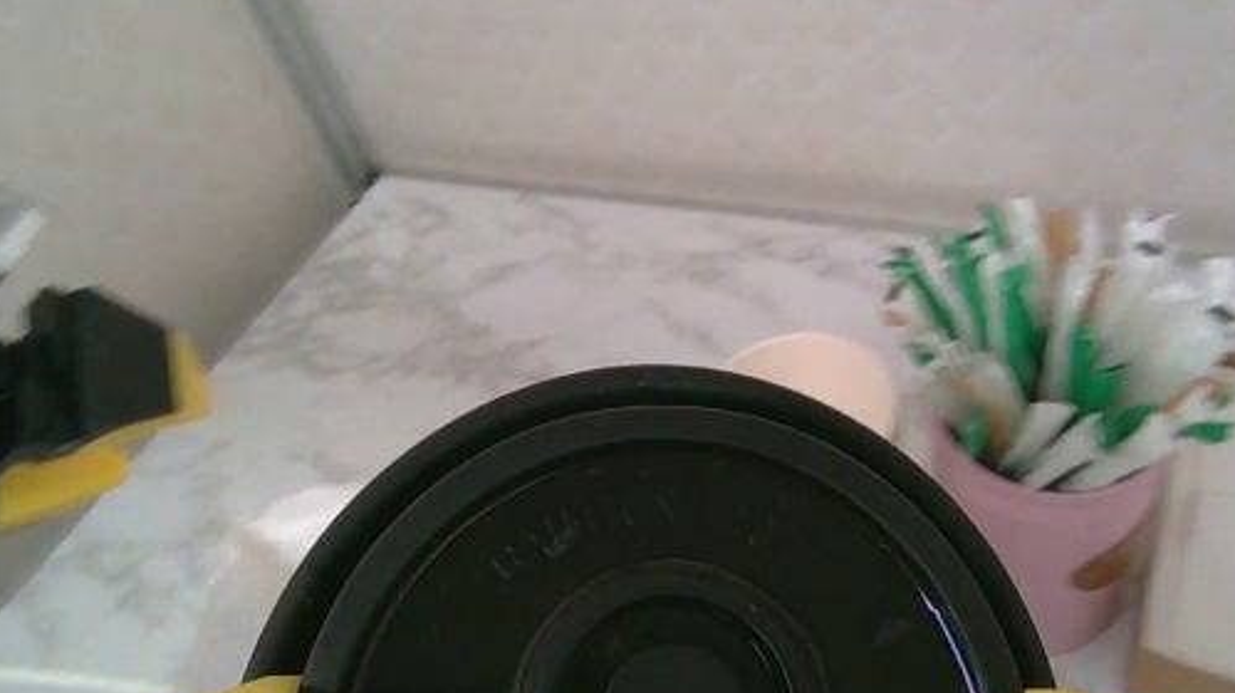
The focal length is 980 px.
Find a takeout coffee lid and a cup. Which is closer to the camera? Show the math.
Takeout coffee lid: at (662, 662), depth ≈ 8.8 cm
Cup: at (832, 367), depth ≈ 45.3 cm
Comparison: 8.8 < 45.3
Answer: takeout coffee lid
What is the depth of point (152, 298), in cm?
85.6
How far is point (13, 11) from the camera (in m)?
0.709
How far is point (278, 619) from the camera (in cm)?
9.1
